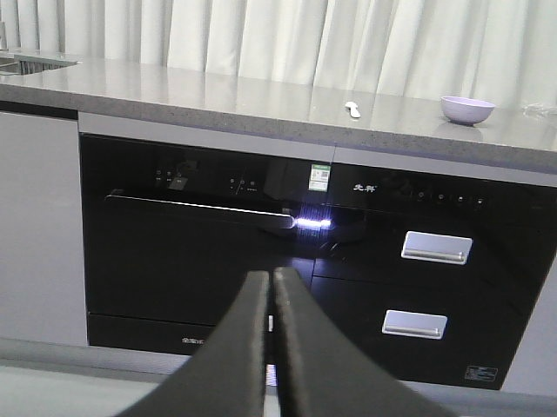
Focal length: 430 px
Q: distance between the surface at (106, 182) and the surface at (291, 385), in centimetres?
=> Roughly 103.8 cm
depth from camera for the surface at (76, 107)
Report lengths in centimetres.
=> Roughly 97.0 cm
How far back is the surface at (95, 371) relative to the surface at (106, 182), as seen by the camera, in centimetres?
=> Roughly 24.1 cm
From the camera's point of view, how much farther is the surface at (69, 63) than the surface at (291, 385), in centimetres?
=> Roughly 132.1 cm
